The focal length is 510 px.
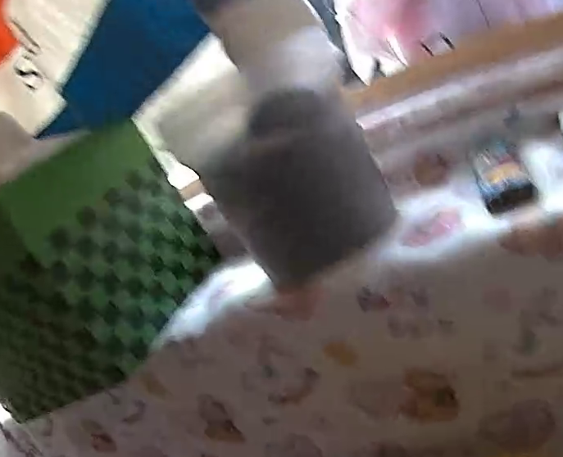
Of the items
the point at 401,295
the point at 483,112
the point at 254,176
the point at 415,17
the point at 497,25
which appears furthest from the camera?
the point at 415,17

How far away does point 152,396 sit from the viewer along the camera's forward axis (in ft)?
0.983

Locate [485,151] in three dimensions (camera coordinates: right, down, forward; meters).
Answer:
(0.104, -0.044, 0.250)

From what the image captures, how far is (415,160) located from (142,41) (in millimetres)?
175

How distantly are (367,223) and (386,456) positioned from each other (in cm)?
12.7

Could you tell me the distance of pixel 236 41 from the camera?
0.719 feet

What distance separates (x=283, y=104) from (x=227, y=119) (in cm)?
2.5

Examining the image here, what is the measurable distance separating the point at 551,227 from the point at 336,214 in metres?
0.098

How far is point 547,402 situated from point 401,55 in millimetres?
286

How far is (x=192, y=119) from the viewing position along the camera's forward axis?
224mm

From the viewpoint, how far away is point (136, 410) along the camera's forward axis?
314 mm

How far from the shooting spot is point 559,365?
17.9cm

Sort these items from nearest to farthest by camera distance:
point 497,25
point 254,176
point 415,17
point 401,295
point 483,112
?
point 401,295 → point 254,176 → point 483,112 → point 497,25 → point 415,17

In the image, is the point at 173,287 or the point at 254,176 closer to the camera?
the point at 254,176

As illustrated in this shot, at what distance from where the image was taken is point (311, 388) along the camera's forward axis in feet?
0.808

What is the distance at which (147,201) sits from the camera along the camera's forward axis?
0.332m

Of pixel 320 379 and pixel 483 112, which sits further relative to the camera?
pixel 483 112

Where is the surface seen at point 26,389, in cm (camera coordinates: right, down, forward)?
(-19.0, 9.8, 31.8)

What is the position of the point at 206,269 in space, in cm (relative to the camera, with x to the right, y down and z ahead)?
(-5.4, 2.7, 35.6)

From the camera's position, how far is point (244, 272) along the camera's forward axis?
301mm

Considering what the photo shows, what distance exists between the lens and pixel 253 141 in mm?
223

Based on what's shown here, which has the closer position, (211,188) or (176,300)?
(211,188)

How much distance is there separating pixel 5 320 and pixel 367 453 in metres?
0.239
